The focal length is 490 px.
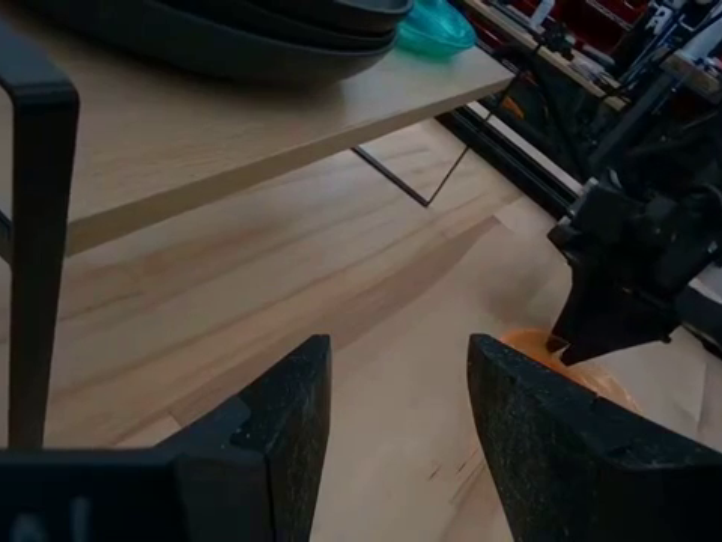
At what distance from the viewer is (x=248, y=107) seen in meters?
0.177

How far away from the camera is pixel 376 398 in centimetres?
30.9

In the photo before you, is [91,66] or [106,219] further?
[91,66]

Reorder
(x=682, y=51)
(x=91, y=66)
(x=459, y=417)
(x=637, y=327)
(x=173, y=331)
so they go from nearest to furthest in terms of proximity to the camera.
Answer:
1. (x=91, y=66)
2. (x=173, y=331)
3. (x=459, y=417)
4. (x=637, y=327)
5. (x=682, y=51)

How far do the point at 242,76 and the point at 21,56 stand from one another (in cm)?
8.9

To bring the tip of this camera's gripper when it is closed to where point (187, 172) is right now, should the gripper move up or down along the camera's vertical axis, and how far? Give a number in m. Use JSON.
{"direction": "up", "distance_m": 0.049}

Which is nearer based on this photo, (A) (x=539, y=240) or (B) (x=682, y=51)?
(A) (x=539, y=240)

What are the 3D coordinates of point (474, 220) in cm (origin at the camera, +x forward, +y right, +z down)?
(54.0, 12.5, -5.6)

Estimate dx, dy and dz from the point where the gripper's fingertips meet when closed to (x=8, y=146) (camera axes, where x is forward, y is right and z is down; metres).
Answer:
(0.005, -0.093, -0.050)

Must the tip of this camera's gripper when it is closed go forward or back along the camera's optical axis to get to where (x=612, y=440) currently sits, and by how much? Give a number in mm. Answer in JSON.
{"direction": "back", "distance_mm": 48}

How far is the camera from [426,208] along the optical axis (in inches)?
20.09

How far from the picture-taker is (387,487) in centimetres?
27.0

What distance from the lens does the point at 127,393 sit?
240 millimetres

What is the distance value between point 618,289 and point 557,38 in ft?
10.140

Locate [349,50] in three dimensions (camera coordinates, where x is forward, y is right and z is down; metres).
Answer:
(0.179, -0.004, -0.081)

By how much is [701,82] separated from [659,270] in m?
2.350

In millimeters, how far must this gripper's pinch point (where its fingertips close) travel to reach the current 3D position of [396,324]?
257

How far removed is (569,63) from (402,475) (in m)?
3.033

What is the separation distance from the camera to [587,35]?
2.913 meters

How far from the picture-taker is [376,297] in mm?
377

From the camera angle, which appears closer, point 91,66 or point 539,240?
point 91,66

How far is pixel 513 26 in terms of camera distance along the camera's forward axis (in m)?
2.780

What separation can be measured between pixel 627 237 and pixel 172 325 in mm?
319

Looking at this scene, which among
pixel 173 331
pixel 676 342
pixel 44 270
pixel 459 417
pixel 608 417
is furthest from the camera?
pixel 676 342

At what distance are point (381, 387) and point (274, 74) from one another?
21.0cm

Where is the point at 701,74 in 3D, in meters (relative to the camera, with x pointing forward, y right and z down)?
(2.134, 1.501, -0.865)

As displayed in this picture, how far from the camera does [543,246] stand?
1.905 ft
